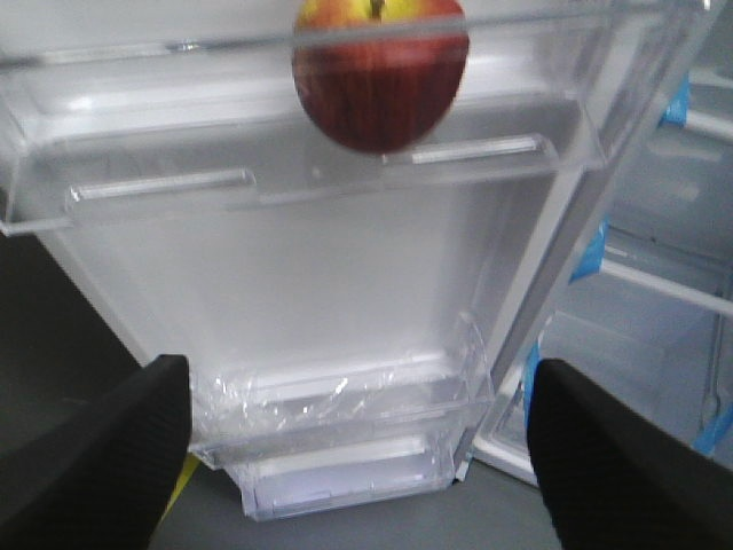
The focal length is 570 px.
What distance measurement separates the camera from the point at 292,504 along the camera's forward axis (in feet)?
2.803

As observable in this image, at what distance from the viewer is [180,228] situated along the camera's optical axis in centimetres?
36.6

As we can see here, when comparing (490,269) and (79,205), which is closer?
(79,205)

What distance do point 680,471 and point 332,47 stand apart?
18.5 centimetres

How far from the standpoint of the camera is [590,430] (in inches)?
3.68

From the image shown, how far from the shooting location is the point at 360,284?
1.513ft

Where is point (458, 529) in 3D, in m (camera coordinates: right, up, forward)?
(0.178, -0.548, 1.152)

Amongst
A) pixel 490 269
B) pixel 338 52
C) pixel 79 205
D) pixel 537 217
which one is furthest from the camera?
pixel 490 269

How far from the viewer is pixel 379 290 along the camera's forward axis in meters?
0.473

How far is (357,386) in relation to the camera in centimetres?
59.6

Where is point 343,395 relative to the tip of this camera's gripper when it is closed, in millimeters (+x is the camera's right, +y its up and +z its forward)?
(-28, -113, 467)

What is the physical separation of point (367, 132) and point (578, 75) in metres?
0.122

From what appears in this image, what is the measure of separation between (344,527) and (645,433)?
1.192 m

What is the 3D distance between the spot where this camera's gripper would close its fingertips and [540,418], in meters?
0.034

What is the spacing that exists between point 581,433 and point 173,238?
324 millimetres

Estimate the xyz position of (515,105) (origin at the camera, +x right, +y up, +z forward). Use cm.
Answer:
(7.5, 7.8, 29.3)

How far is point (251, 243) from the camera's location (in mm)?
392

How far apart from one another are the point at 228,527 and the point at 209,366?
801 millimetres

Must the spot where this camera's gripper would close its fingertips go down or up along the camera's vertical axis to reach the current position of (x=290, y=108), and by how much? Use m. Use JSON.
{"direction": "up", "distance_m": 0.107}

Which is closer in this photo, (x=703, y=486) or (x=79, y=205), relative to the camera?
(x=703, y=486)

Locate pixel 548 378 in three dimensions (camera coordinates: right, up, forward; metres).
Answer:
(0.034, -0.023, 0.110)

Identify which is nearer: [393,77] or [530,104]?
[393,77]

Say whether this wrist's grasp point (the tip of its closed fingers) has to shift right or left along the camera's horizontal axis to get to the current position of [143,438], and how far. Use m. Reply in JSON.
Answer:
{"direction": "left", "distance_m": 0.037}

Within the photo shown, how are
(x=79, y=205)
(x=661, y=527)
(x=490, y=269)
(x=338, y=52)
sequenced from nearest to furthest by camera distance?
(x=661, y=527), (x=338, y=52), (x=79, y=205), (x=490, y=269)

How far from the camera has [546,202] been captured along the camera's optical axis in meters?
0.363

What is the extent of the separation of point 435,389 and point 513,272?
0.195 meters

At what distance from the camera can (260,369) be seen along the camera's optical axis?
552mm
